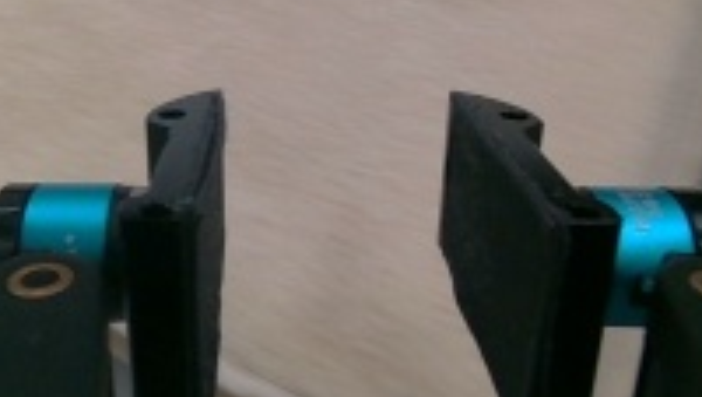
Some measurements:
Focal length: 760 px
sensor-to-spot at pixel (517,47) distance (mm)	236
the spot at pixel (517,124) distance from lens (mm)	101
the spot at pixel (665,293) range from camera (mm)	72
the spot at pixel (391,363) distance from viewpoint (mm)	174
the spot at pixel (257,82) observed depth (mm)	213
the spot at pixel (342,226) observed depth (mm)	192
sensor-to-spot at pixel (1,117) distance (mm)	192
